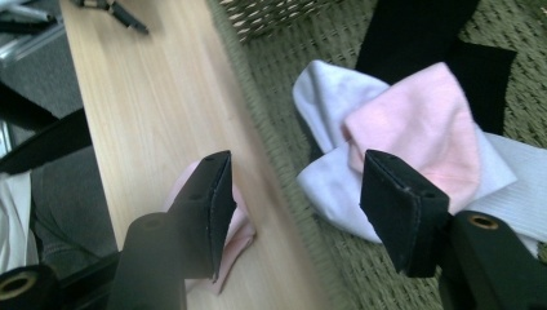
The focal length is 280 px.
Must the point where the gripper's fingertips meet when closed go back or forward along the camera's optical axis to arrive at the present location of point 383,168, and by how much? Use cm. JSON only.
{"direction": "back", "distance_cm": 2.4}

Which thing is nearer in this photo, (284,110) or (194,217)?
(194,217)

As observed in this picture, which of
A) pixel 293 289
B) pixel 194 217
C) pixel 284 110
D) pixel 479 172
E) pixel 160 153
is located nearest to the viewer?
pixel 194 217

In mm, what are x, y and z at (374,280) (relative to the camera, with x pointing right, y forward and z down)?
(80, 220, 99)

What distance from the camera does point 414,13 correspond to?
0.804 feet

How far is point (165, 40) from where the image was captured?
30.7 cm

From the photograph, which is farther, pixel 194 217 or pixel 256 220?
pixel 256 220

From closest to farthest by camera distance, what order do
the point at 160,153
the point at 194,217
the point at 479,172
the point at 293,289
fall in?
the point at 194,217, the point at 479,172, the point at 293,289, the point at 160,153

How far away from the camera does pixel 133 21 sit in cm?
29.3

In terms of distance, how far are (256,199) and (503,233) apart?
0.672ft

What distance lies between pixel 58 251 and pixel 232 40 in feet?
1.24

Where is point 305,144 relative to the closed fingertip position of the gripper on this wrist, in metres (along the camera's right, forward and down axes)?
(0.020, 0.137, -0.016)

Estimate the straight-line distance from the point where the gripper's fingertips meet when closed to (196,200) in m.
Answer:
0.05

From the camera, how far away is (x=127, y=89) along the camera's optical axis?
305 millimetres

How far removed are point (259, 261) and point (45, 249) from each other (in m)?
0.30

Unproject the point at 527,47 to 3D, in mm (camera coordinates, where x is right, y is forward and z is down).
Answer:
(213, 234, -90)

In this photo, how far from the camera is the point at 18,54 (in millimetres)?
1270

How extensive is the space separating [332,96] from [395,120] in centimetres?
5.1

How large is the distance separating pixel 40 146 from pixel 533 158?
70.4 centimetres

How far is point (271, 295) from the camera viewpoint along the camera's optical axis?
236 mm

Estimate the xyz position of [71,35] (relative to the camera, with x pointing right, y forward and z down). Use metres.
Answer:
(-0.243, 0.336, -0.144)

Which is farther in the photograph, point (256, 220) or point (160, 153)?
point (160, 153)

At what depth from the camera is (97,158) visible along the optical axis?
294 millimetres

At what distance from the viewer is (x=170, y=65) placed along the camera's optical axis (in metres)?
0.30

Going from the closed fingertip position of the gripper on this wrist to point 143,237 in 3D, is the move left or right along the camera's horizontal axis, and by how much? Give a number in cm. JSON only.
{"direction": "left", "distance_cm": 3.8}

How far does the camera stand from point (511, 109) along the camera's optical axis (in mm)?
227

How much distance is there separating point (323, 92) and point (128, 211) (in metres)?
0.22
